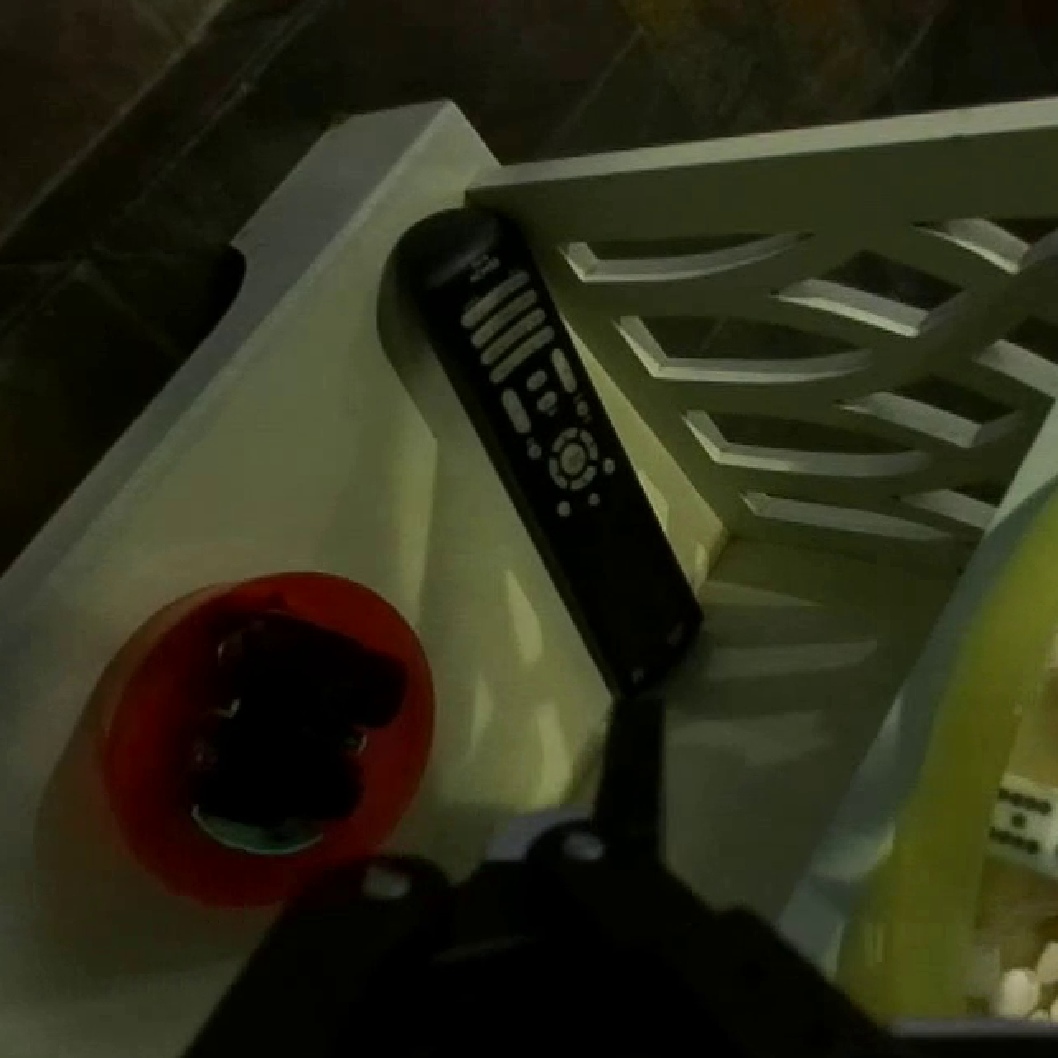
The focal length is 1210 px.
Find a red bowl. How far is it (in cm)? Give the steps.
Pixel: (165, 775)
Opposite edges: (108, 816), (421, 649)
Span in the image = √((421 - 108)² + (816 - 649)²) = 355 px
True span ≈ 11.4 cm
Distance = focal length · true span / span in the image = 1210 · 11.4 / 355 = 38.9 cm
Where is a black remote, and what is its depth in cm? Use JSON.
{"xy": [561, 445], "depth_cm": 49.5}
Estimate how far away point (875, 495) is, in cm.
51.1
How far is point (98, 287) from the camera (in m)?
0.46
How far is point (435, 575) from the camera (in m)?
0.49
